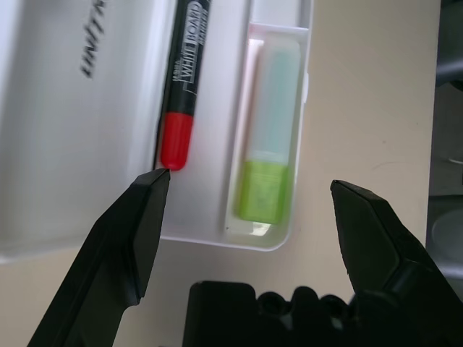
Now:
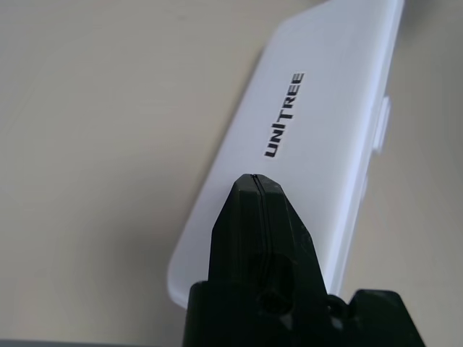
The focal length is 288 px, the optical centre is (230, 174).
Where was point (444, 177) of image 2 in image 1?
[378, 59]
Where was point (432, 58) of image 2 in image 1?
out of view
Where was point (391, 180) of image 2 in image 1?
[325, 77]
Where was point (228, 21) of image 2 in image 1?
out of view
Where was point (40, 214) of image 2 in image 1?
out of view
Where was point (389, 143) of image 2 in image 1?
[319, 36]
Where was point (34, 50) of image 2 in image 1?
out of view
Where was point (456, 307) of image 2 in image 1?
[395, 183]
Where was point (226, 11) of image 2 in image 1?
out of view
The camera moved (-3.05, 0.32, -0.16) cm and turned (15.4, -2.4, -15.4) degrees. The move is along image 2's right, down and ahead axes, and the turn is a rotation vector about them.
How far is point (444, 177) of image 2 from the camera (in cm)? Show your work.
In image 1: (378, 59)
Lens distortion: small
Corrected for the turn = (378, 59) rotated by (-15.4, 2.4, 15.4) degrees = (400, 182)
Parallax in x = 400 - 444 = -44 px
Pixels from centre = 400 - 230 = 170 px
Depth = (focal length * move right - pixels from centre * move ahead) / parallax = (288 * (-3.05) - 170 * (-0.16)) / (-44) = (-878.4 - (-27.2)) / (-44) = -851.2 / (-44) = 19.3 cm
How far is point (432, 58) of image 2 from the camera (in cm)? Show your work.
In image 1: out of view, so can't triangulate
Depth by eye ≈ 22.9 cm
